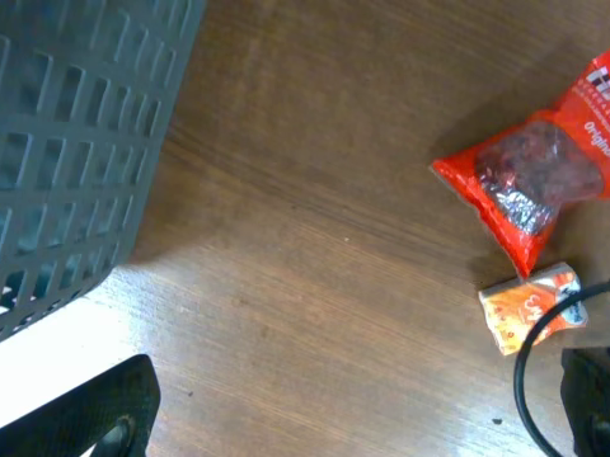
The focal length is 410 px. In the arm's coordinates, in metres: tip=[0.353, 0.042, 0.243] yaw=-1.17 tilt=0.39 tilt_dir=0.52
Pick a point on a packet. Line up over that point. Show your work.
Packet: pixel (600, 146)
Where the gripper would land: (375, 248)
Gap right in the picture ~ 0.160 m
Gap up in the picture ~ 0.081 m
Picture right, in the arm's axes = (cos(yaw), sin(yaw)) = (cos(-1.17), sin(-1.17)) = (0.390, -0.921)
Picture up, in the arm's axes = (-sin(yaw), cos(yaw)) = (0.921, 0.390)
Move = gap right * picture right + gap up * picture up = 0.160 * (0.390, -0.921) + 0.081 * (0.921, 0.390) = (0.137, -0.116) m
Goal = tip + move = (0.353, 0.042) + (0.137, -0.116) = (0.490, -0.074) m
Distance to move = sqrt(0.137**2 + (-0.116)**2) = 0.180 m
Lined up before moving (within 0.02 m)? 0.180 >= 0.02, so no
